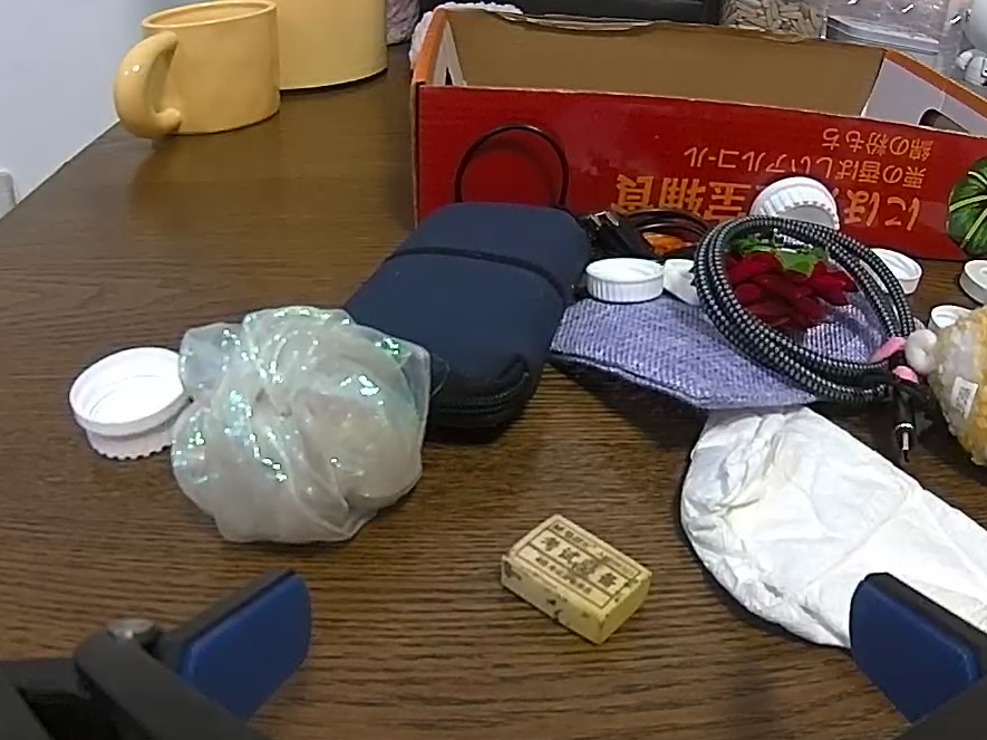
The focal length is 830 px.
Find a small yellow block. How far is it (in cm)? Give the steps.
Location: (565, 572)
Endpoints: (518, 541), (632, 613)
Size in the image = sqrt((632 - 518)**2 + (613 - 541)**2) = 135 px
Actual size ~ 3.3 cm
Distance from the camera = focal length * actual size / size in the image = 830 * 3.3 / 135 = 20.3 cm
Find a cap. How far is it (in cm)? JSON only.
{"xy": [125, 401], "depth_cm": 23.1}
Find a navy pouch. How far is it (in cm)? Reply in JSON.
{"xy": [479, 285], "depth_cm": 27.0}
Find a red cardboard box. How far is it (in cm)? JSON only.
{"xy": [658, 113], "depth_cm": 34.6}
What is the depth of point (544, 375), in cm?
28.4
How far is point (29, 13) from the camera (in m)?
0.73
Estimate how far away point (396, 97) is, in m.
0.56
